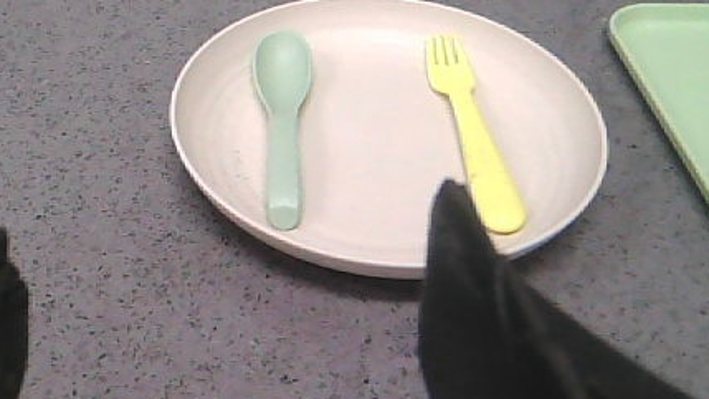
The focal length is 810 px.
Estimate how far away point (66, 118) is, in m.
0.47
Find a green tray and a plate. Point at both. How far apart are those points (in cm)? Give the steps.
Green tray: pixel (696, 57), depth ≈ 50.6 cm
Plate: pixel (377, 134), depth ≈ 45.4 cm
Difference in the image plane ≈ 21.1 cm
Depth difference = 50.6 - 45.4 = 5.2 cm
Distance = √(difference in the image plane² + depth difference²) = √(21.1² + 5.2²) = 21.7 cm
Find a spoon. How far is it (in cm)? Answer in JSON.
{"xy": [281, 57], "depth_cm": 48.0}
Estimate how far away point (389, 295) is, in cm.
36.9
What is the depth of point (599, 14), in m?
0.55
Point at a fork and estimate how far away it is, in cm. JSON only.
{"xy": [498, 202], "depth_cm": 39.5}
